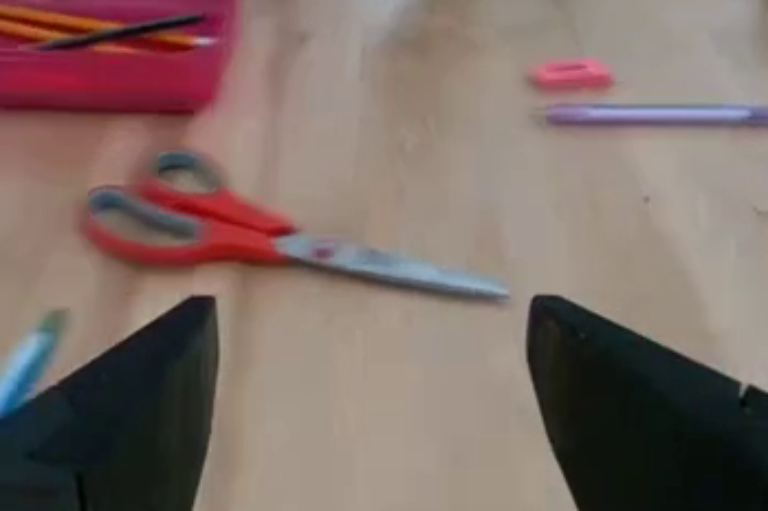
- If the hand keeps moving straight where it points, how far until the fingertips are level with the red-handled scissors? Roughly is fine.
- 202 mm
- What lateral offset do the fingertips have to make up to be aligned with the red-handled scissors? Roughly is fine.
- Left: 73 mm
